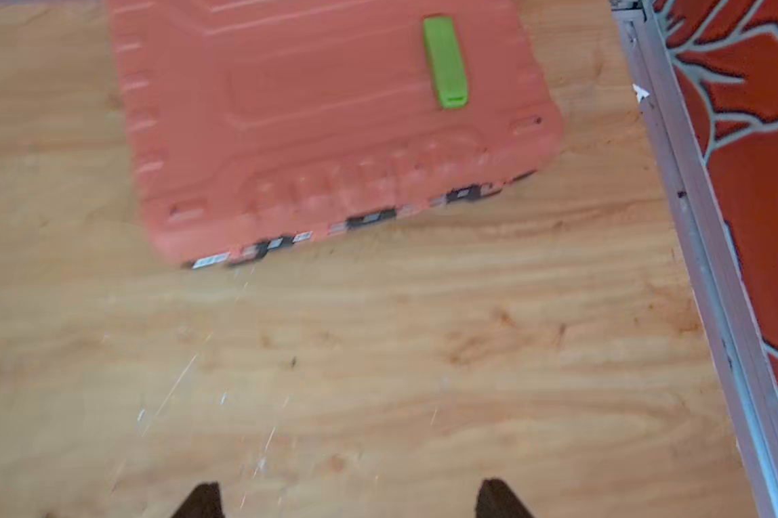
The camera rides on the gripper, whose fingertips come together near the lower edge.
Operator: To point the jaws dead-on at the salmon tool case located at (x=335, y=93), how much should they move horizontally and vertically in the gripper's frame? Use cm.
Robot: left 1.3 cm, up 4.2 cm
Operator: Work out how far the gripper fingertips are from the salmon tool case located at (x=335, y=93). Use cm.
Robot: around 23.7 cm
